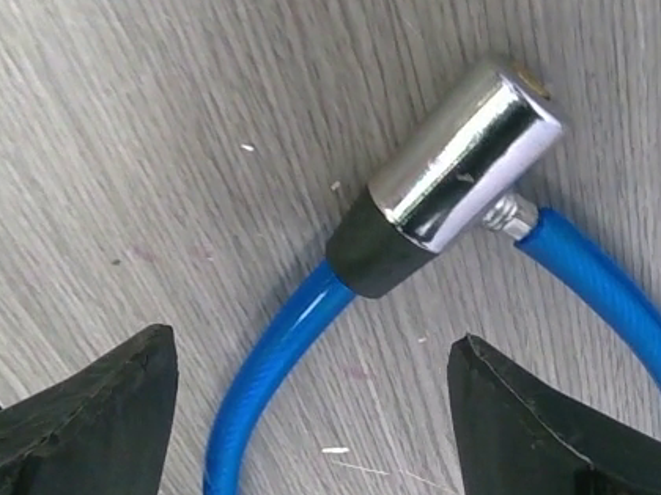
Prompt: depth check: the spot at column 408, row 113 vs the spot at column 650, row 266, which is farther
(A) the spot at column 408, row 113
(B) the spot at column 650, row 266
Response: B

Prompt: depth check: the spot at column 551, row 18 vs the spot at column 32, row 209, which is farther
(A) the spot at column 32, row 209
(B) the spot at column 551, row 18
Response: A

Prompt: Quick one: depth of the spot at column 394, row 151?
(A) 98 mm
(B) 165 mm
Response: B

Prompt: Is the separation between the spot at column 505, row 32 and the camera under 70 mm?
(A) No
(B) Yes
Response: A

